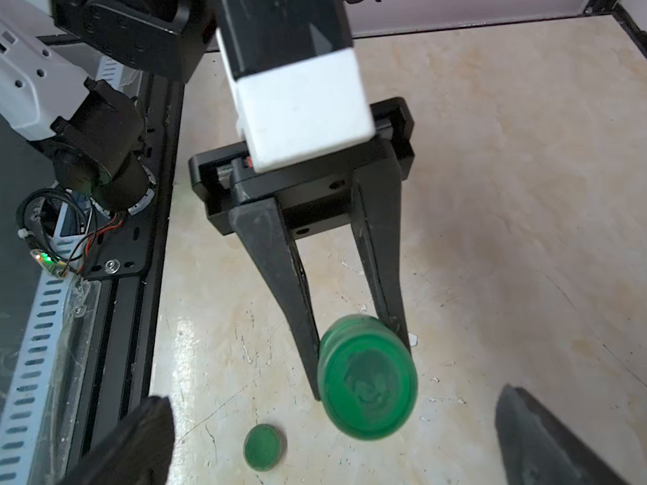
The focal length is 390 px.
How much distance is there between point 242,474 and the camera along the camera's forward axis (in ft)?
1.198

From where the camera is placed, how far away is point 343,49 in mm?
85

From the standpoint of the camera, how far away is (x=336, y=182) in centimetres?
16.6

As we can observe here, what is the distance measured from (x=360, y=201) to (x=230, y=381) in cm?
29.8

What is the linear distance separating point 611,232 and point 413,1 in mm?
455

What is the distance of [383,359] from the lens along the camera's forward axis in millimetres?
135

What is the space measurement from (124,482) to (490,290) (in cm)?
40.3

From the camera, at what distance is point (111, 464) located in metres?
0.079

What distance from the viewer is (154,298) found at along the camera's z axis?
1.424 ft

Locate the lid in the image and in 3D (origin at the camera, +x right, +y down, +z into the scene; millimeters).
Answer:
[366,386], at (14, 44, 134)

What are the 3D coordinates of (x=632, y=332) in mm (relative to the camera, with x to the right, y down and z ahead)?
(314, 83, 398)

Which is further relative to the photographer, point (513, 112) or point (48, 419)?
point (513, 112)

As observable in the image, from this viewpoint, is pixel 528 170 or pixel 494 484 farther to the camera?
pixel 528 170

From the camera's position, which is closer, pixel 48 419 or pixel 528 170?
pixel 48 419

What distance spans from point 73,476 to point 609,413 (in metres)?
0.440

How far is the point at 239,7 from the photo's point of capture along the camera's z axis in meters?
0.082

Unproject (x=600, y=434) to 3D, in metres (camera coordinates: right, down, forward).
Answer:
(0.250, 0.158, 0.365)

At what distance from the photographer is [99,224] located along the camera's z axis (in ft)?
1.501
